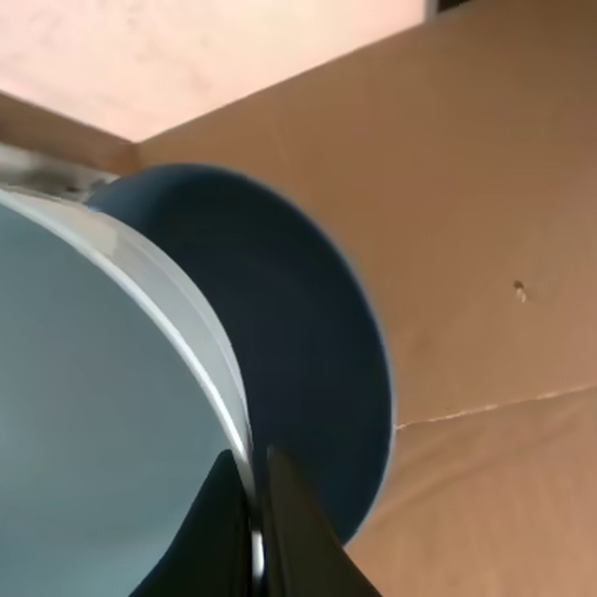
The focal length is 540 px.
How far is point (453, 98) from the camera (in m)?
0.54
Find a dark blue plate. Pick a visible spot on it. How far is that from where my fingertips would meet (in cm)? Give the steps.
Where the fingertips would meet: pixel (240, 494), depth ≈ 9.5 cm
Dark blue plate: pixel (264, 264), depth ≈ 25.2 cm
Forward = object depth - fingertip depth = 25.2 - 9.5 = 15.7 cm
Right of the fingertips ≈ 1.1 cm
Down from the fingertips ≈ -5.0 cm
Distance = √(forward² + right² + down²) = √(15.7² + 1.1² + (-5.0)²) = 16.5 cm
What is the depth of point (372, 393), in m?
0.22
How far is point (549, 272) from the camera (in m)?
0.53
